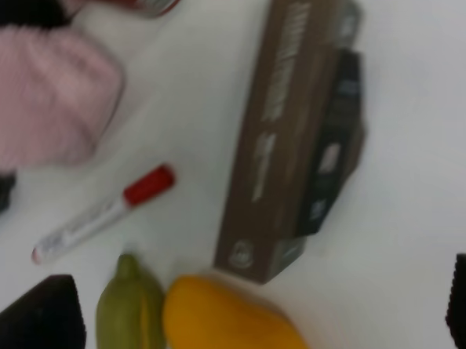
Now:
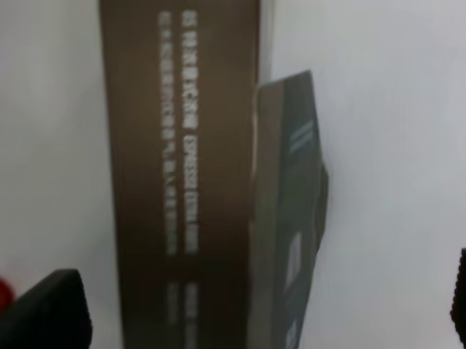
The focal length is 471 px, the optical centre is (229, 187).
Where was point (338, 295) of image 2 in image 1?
[360, 211]
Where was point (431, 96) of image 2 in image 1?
[436, 88]
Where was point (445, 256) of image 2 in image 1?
[434, 196]
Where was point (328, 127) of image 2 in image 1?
[371, 100]
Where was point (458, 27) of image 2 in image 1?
[457, 49]
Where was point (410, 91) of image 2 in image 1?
[424, 84]
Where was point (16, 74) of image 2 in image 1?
[206, 50]
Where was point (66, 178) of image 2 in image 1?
[216, 111]
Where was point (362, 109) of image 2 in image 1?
[393, 91]
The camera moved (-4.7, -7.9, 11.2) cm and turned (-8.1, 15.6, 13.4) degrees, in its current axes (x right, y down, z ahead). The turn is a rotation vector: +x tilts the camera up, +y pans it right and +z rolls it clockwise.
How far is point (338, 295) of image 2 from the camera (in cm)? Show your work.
Match in image 1: (360, 211)
Lens distortion: small
Without the rotation = (360, 211) rotated by (8.1, -15.6, -13.4) degrees = (224, 129)
Disparity in y = 129 - 295 = -166 px
Pixels from centre = 129 - 187 = -58 px
Depth = (focal length * move down - pixels from centre * move ahead) / disparity = (471 * (-7.9) - (-58) * 11.2) / (-166) = (-3720.9 - (-649.6)) / (-166) = -3071.3 / (-166) = 18.5 cm
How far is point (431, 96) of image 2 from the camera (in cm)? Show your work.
Match in image 1: (436, 88)
Lens distortion: small
Without the rotation = (436, 88) rotated by (8.1, -15.6, -13.4) degrees = (268, -4)
Disparity in x = 268 - 431 = -163 px
Pixels from centre = 268 - 229 = 39 px
Depth = (focal length * move right - pixels from centre * move ahead) / disparity = (471 * (-4.7) - 39 * 11.2) / (-163) = (-2213.7 - 436.8) / (-163) = -2650.5 / (-163) = 16.3 cm
